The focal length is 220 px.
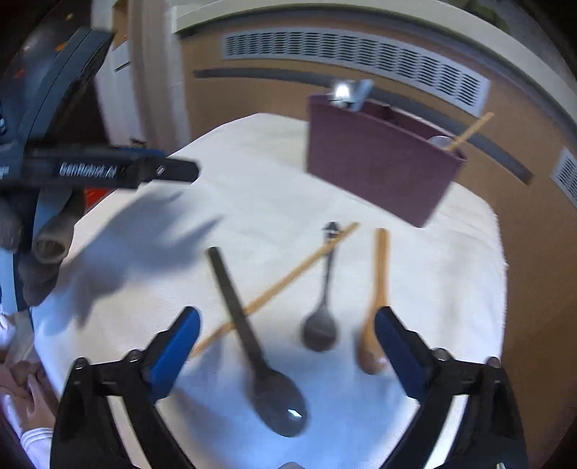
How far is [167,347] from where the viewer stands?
0.07 m

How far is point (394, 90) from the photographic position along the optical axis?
0.28m

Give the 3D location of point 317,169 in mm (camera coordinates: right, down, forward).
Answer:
(38, -96, 268)

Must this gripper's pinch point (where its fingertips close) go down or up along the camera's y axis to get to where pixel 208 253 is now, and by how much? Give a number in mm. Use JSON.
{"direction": "up", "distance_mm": 29}

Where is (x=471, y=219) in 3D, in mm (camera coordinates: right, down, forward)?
(272, -38, 242)

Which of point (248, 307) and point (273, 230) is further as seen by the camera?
point (273, 230)

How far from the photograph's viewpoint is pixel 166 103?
52.0 cm

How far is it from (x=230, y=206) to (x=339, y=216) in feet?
0.39

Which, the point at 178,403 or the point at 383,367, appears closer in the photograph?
the point at 178,403

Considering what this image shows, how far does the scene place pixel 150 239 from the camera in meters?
0.20

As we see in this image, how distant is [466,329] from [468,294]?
41 mm

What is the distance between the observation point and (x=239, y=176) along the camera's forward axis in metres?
0.27

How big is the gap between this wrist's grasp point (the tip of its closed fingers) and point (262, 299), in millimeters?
44

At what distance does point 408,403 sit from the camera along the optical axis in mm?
112

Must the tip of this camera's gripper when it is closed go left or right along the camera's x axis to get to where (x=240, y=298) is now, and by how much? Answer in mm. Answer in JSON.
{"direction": "left", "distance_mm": 38}

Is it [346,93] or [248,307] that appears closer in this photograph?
[248,307]

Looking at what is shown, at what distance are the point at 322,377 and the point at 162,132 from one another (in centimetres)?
76.9

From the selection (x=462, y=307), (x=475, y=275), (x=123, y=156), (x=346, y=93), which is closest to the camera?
(x=123, y=156)

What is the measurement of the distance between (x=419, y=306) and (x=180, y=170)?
223 mm

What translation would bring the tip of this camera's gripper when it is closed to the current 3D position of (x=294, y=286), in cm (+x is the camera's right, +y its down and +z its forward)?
(0.5, -0.3, 4.8)

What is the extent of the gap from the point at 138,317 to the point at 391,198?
0.28 m

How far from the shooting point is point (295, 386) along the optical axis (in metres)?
0.12

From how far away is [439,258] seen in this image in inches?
7.83

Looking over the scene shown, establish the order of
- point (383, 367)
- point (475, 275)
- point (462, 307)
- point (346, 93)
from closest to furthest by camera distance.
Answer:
point (383, 367) → point (462, 307) → point (475, 275) → point (346, 93)

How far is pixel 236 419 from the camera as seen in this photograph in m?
0.11

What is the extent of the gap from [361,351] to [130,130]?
2059mm

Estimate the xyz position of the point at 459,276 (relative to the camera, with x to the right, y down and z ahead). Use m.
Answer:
(0.181, 0.033, 0.179)
